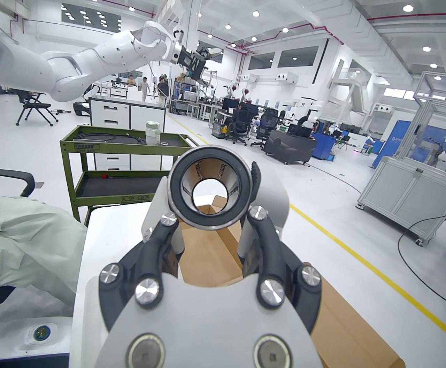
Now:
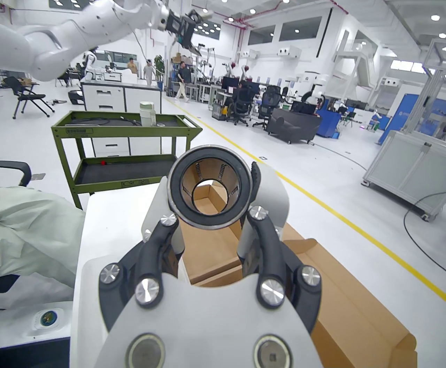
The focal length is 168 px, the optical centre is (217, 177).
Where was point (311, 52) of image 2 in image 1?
[308, 79]
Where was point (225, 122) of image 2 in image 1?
[224, 140]
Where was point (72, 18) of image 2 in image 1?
[94, 47]
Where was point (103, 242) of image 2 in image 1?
[104, 258]
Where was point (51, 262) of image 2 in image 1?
[48, 276]
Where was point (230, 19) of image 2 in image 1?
[233, 45]
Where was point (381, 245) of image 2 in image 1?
[375, 270]
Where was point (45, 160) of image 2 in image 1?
[46, 168]
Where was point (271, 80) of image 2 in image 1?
[270, 102]
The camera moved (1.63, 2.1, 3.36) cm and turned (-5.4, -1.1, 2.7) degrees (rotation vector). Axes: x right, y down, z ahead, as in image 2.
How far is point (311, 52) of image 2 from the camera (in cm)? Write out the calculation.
In image 1: (308, 79)
Lens distortion: too large to triangulate
Estimated depth ~ 555.2 cm
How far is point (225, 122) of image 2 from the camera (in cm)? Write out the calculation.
In image 1: (224, 140)
Lens distortion: small
Without the rotation = (224, 140) rotated by (5.4, 1.1, -2.7) degrees = (225, 123)
Disparity in y = 123 - 122 = 1 px, too small to triangulate
Estimated depth ~ 472.8 cm
